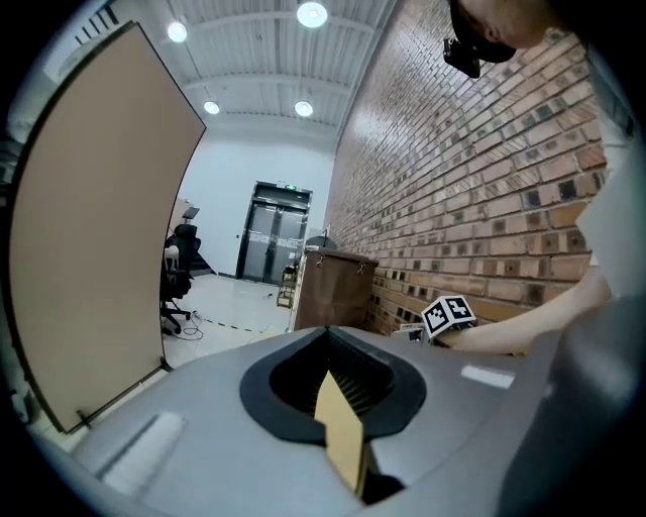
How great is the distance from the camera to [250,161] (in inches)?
163.15

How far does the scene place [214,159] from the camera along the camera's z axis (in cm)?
388.1

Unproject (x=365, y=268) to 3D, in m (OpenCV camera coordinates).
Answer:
(0.234, 0.064, 0.813)

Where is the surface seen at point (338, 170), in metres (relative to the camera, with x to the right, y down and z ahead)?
(0.380, -2.117, 3.431)

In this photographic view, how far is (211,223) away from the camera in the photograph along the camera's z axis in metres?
3.965

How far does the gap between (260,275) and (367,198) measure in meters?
3.908

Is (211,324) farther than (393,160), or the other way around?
(211,324)

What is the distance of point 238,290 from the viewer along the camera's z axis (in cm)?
322.5

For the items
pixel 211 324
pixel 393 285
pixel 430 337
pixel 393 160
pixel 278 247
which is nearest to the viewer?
pixel 430 337

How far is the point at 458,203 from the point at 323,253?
0.634 meters

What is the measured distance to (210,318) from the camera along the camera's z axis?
1.656 meters

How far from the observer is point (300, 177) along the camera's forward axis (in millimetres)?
4463

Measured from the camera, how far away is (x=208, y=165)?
3.843 m

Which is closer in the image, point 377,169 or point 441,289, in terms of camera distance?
point 441,289

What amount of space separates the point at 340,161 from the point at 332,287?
3737 millimetres

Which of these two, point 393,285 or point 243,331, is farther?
point 243,331

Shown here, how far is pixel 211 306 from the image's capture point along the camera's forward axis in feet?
6.615

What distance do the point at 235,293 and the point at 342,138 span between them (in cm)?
497.3

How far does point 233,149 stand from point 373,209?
5.383m

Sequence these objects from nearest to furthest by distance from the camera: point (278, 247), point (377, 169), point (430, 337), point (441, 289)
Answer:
point (430, 337) → point (441, 289) → point (377, 169) → point (278, 247)

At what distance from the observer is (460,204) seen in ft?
1.443

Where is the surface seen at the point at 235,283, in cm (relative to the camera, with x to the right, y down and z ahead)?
(-236.8, 72.9, 377.0)

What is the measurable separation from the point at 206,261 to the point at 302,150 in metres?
4.640
